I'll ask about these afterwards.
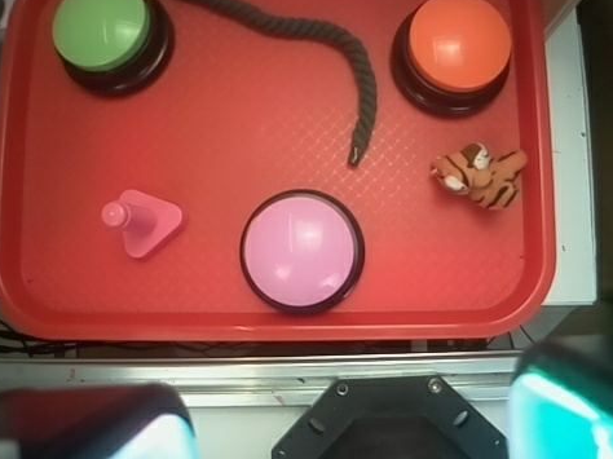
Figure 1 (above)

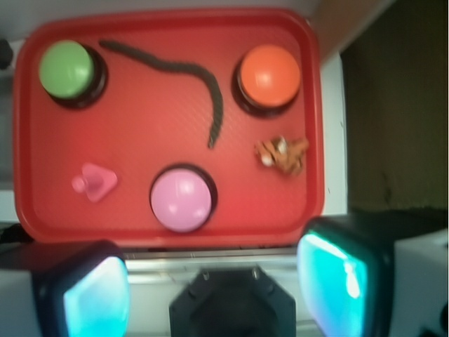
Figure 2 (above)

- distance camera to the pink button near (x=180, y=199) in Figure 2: 26.1 centimeters
